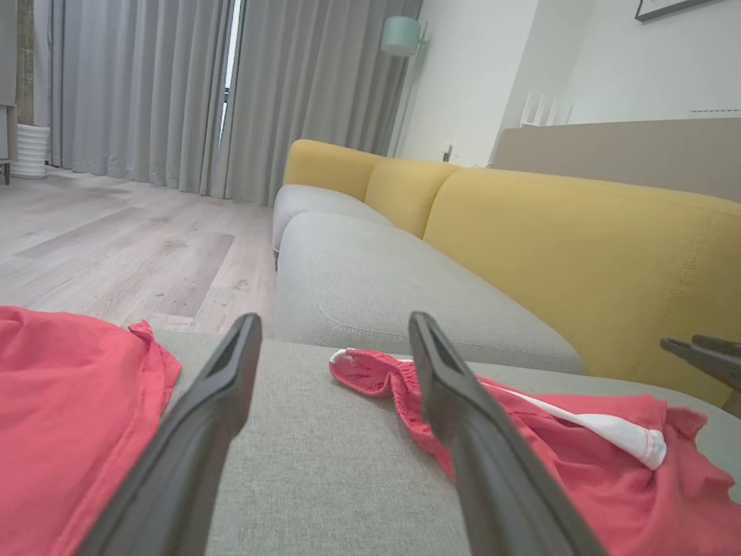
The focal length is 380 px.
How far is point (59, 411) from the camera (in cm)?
21.1
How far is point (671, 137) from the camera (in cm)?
98.3
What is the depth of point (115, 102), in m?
3.070
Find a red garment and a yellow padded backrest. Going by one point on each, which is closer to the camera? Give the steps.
Red garment: pixel (21, 394), depth ≈ 20.9 cm
Yellow padded backrest: pixel (638, 265), depth ≈ 70.1 cm
Depths: 20.9 < 70.1
Answer: red garment
